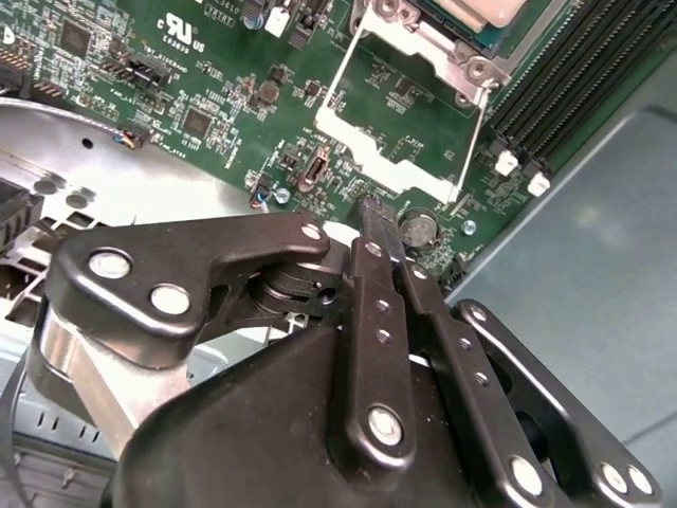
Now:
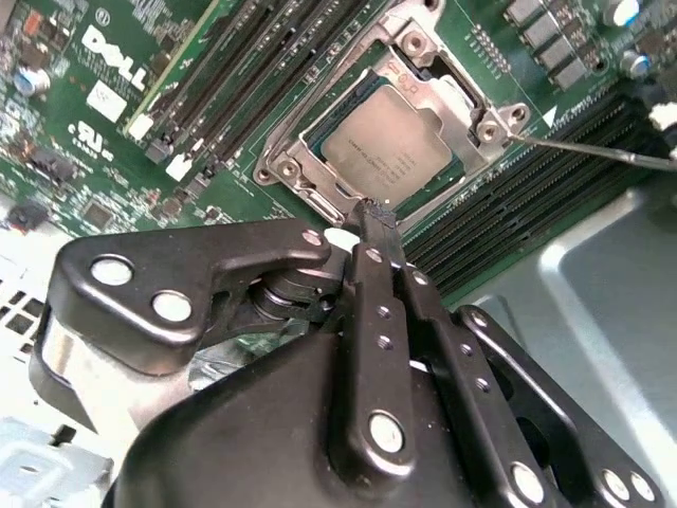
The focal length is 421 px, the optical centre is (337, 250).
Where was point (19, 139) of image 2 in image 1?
[113, 49]
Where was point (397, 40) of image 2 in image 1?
out of view
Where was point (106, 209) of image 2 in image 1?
[204, 112]
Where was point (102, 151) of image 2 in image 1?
[192, 43]
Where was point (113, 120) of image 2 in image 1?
[199, 0]
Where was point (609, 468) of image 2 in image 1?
on the gripper
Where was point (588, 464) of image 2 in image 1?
on the gripper
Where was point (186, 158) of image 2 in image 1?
[283, 10]
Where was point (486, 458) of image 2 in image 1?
on the gripper
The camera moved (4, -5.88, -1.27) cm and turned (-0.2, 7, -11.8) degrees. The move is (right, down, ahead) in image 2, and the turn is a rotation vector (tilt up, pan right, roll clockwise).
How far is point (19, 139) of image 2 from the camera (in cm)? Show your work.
In image 1: (113, 49)
Lens distortion: small
With the camera's turn undone = (113, 49) rotated by (0.2, -7, 11.8) degrees = (93, -17)
Shift in y = -17 - 139 = -156 px
Pixels from centre = -17 - 250 = -267 px
Depth = (focal length · move down - pixels from centre · move ahead) / shift = (421 · (-5.88) - (-267) · (-1.27)) / (-156) = (-2475.48 - 339.09) / (-156) = -2814.57 / (-156) = 18.0 cm
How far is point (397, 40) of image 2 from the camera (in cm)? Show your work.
In image 1: out of view, so can't triangulate
Depth by eye ≈ 14.9 cm
